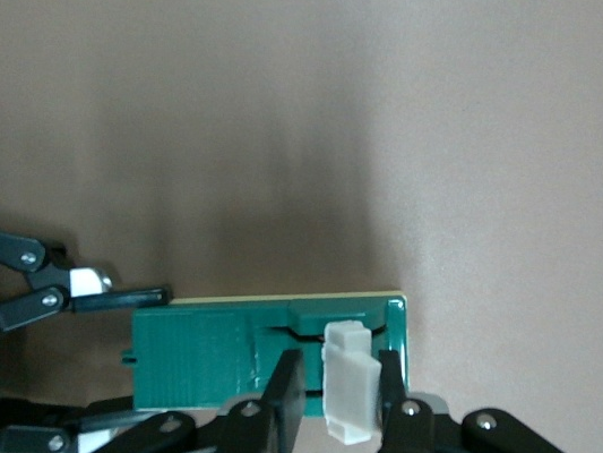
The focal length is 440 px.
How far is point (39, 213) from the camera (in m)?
0.212
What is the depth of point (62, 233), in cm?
21.2
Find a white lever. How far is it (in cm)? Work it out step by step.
Pixel: (349, 392)
Edges: (350, 320), (353, 443)
Size in pixels = √((353 - 350)² + (443 - 320)²) = 123 px
True size ≈ 4.0 cm
Distance = focal length × true size / size in pixels = 440 × 4.0 / 123 = 14.3 cm
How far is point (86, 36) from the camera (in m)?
0.213
